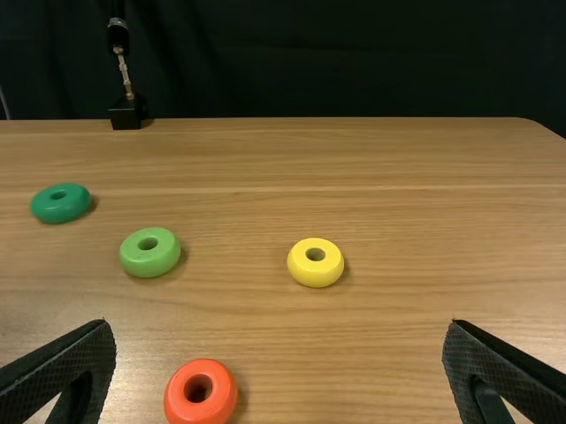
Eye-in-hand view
how far past pixel column 372, row 131 is pixel column 67, row 93, depth-wise
Reply in plain English.

12.5cm farther.

Check whether the distance from the camera to pixel column 39, row 287 exceeds 56cm.

no

Quick one: depth of pixel column 473, row 197? Reply in plain English.

Close to 40.5cm.

depth from camera for pixel column 80, row 166
Reply in plain English.

It's roughly 46.4cm from the lens.

Is pixel column 66, row 327 at less than 35cm from the camera?

yes

In three-dimensional space, how far apart are pixel column 473, row 197 and pixel column 80, row 166? Reply in plain English.

Somewhere around 50.7cm.

Pixel column 409, row 291 — depth? Reply in plain English.

Its depth is about 29.0cm.

